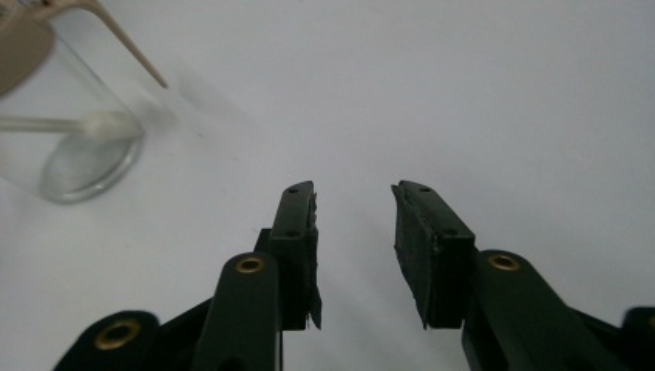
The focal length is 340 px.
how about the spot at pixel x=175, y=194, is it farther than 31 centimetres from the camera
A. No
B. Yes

A.

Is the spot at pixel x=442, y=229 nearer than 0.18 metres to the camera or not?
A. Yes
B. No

A.

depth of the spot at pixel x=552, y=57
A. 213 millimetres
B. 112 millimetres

A.

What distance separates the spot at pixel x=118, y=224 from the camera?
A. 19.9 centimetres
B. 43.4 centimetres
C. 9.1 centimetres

A.

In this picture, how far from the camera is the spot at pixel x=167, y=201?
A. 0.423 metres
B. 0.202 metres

B.

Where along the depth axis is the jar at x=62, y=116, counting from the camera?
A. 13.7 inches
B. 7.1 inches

B.

